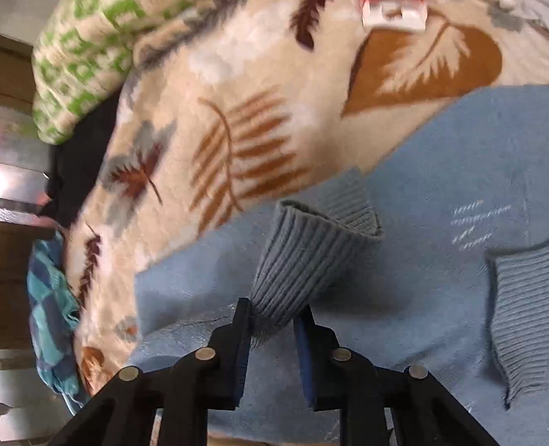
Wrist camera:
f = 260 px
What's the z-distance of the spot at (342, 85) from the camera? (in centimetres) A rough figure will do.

around 11 centimetres

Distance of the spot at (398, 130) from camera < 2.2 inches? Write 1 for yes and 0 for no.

0

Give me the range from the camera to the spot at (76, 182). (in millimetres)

around 219 millimetres

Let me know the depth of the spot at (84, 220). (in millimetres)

around 192 millimetres

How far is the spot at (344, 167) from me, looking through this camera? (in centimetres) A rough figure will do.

around 10 centimetres

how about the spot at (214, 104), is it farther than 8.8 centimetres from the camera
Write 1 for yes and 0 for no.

1

